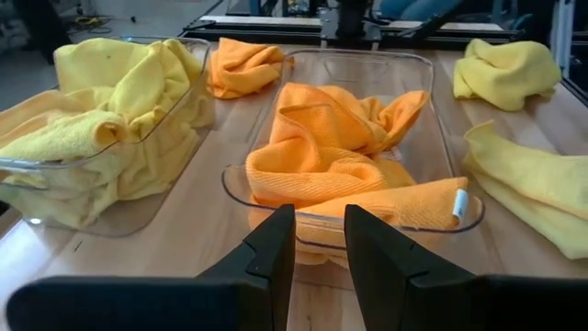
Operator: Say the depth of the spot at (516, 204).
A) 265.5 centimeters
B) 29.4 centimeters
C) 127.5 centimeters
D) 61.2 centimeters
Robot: B) 29.4 centimeters
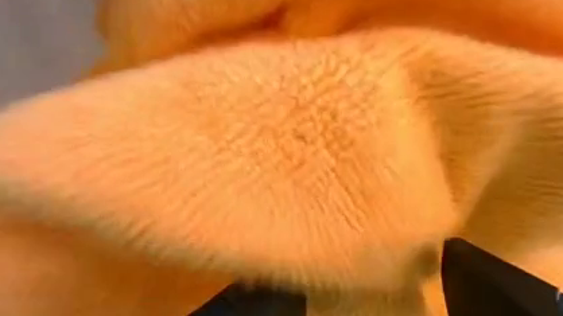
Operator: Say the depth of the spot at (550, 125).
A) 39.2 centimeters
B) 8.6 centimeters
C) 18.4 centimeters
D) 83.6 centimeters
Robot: B) 8.6 centimeters
